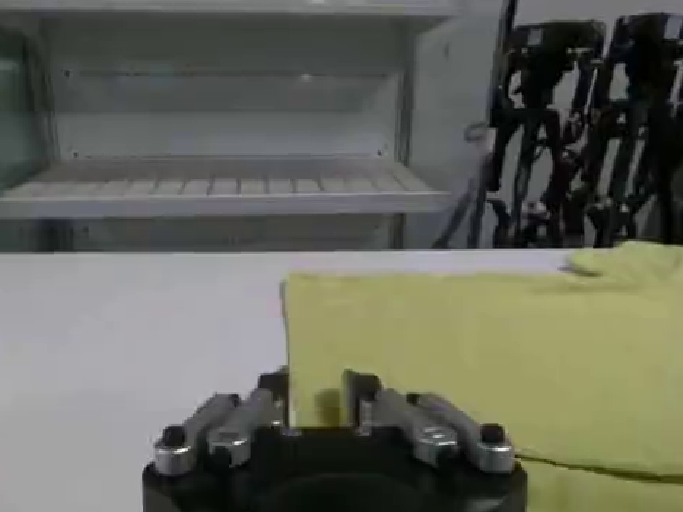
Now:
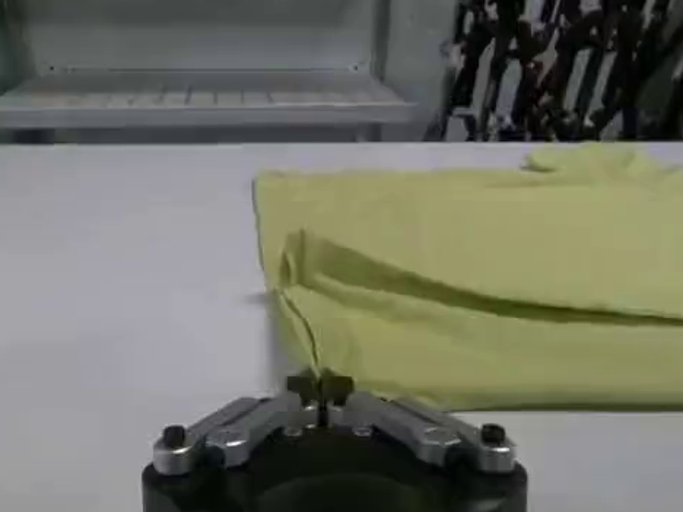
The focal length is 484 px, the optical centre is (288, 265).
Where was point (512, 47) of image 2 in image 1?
[541, 135]
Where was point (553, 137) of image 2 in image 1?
[587, 223]
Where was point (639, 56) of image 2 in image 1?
[670, 142]
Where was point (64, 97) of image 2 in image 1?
[86, 184]
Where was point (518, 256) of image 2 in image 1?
[638, 425]
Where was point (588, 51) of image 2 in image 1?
[619, 139]
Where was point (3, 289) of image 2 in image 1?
out of view
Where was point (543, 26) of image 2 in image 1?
[576, 117]
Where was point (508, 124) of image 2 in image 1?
[541, 211]
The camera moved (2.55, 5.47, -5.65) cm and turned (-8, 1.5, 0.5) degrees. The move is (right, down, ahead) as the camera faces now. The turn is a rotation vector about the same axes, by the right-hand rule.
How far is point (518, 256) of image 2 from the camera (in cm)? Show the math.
Same point in image 1: (638, 425)
Lens distortion: small
With the camera's turn undone = (638, 425) rotated by (8, -1.5, -0.5) degrees = (609, 348)
Parallax in y = 348 - 256 = 92 px
Pixels from centre = 348 - 265 = 83 px
Depth = (focal length · move down - pixels from centre · move ahead) / parallax = (484 · 5.47 - 83 · (-5.65)) / 92 = (2647.48 - (-468.95)) / 92 = 3116.43 / 92 = 33.9 cm
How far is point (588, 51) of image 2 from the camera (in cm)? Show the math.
Same point in image 1: (619, 139)
Lens distortion: small
With the camera's turn undone = (619, 139) rotated by (8, -1.5, -0.5) degrees = (615, 64)
Parallax in x = 615 - 588 = 27 px
Pixels from centre = 615 - 288 = 327 px
Depth = (focal length · move right - pixels from centre · move ahead) / parallax = (484 · 2.55 - 327 · (-5.65)) / 27 = (1234.2 - (-1847.55)) / 27 = 3081.75 / 27 = 114.1 cm
